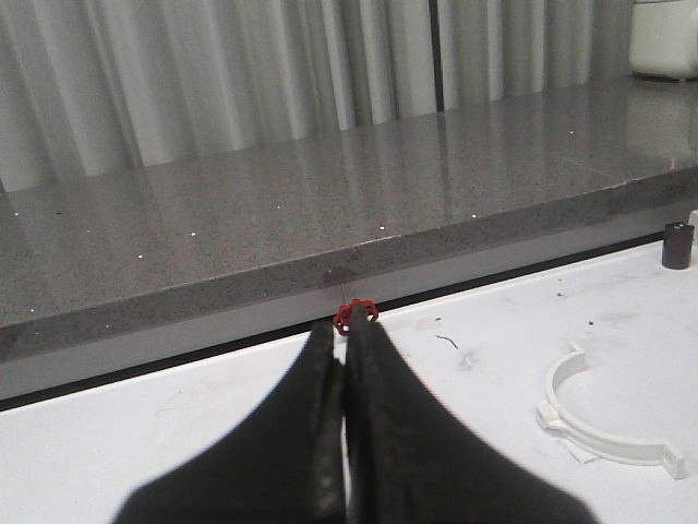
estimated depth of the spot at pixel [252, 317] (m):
0.62
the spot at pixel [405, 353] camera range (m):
0.57
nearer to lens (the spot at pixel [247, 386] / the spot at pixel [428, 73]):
spot at pixel [247, 386]
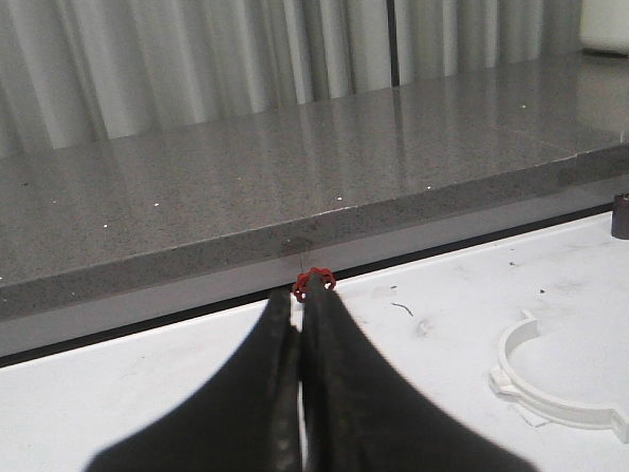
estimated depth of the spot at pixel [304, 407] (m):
0.10
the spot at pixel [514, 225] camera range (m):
0.70
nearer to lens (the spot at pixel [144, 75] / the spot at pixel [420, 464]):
spot at pixel [420, 464]
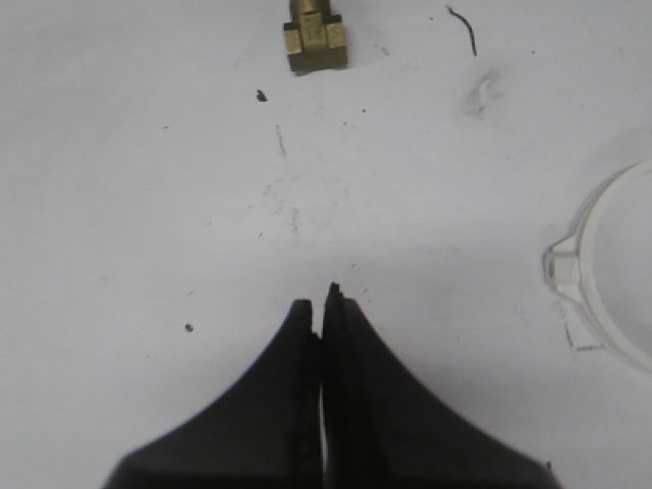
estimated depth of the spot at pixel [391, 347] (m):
0.27
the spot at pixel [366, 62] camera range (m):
0.30
